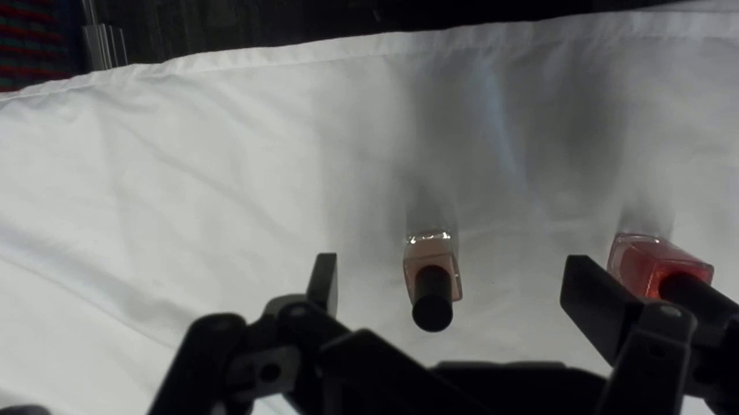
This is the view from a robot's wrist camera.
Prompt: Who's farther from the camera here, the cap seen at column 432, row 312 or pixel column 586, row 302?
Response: cap seen at column 432, row 312

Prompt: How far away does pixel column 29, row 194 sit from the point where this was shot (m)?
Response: 0.279

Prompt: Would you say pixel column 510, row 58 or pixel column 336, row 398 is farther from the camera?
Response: pixel column 510, row 58

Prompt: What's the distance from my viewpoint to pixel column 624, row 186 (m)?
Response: 0.228

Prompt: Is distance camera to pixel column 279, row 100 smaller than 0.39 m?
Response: Yes.

